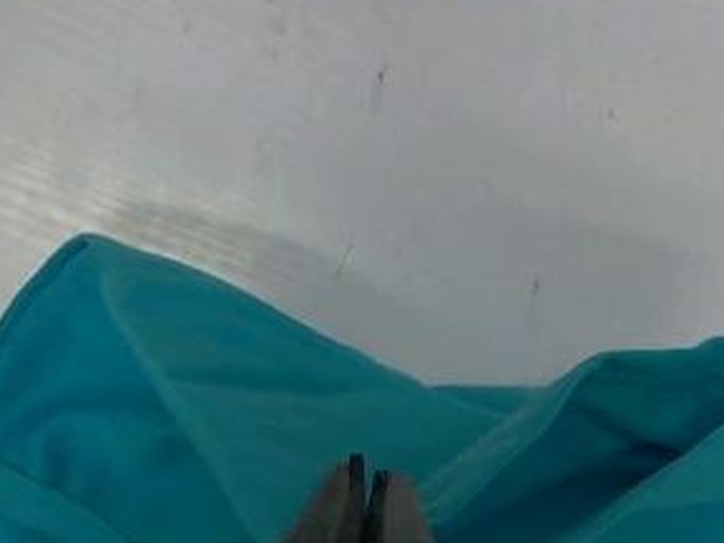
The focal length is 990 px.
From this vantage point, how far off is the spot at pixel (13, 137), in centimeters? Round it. I'd estimate 31 cm.
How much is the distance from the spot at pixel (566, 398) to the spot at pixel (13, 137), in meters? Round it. Roughly 0.19 m in a straight line.
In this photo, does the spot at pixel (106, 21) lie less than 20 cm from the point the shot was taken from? no
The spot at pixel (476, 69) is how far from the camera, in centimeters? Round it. Close to 34 cm.
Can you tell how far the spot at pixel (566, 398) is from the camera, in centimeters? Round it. Close to 30 cm.
